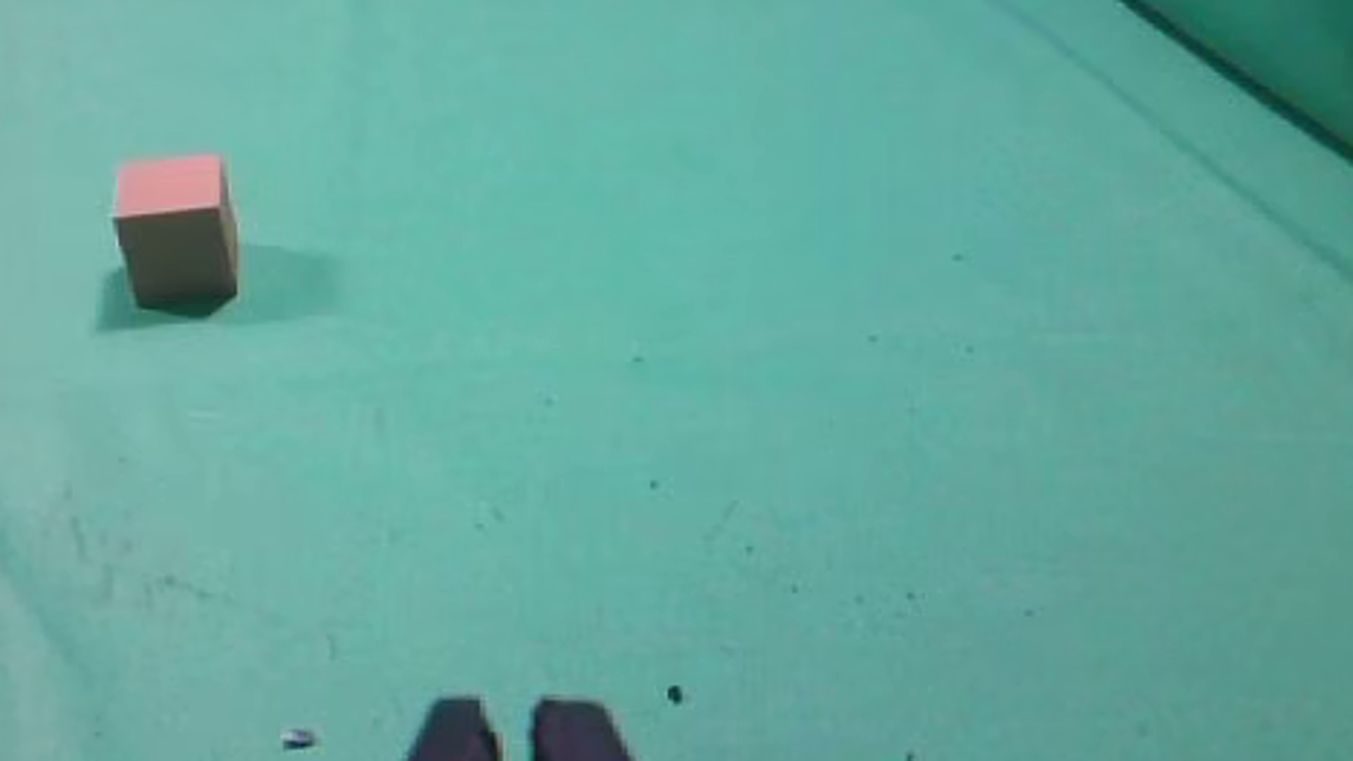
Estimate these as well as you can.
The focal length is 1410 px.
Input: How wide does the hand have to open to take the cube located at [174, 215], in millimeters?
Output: approximately 33mm
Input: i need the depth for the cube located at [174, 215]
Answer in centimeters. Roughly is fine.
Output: approximately 40cm
